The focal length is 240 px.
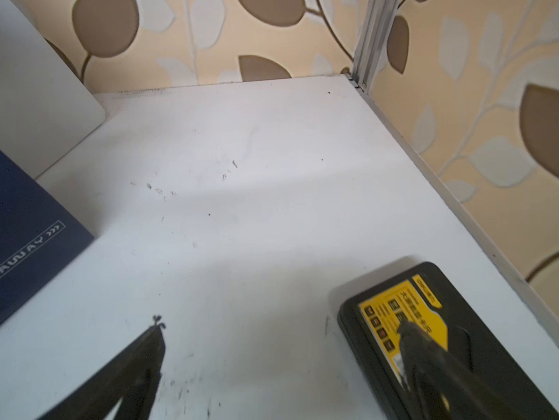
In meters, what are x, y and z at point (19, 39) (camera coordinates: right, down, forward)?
(-0.278, -0.169, 0.245)

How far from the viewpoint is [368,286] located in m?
0.21

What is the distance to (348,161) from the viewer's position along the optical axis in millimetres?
308

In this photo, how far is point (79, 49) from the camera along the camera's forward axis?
1.185 feet

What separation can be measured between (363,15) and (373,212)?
35.5 cm

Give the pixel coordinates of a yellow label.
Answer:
[442, 339]

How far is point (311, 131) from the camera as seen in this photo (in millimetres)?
345

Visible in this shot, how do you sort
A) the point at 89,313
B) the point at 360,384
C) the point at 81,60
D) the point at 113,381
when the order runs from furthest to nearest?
the point at 81,60
the point at 89,313
the point at 360,384
the point at 113,381

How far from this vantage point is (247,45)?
1.368ft

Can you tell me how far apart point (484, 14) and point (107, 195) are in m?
0.45

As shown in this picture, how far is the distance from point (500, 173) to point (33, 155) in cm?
52.5

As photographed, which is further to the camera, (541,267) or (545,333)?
(541,267)

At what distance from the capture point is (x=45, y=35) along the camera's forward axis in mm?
339

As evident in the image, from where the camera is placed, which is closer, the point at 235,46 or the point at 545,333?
the point at 545,333

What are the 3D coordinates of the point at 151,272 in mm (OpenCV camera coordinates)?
(-114, 52, 210)

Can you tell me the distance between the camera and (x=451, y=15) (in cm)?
28.9

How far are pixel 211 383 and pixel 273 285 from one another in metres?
0.08

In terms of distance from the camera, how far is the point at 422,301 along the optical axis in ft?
0.58
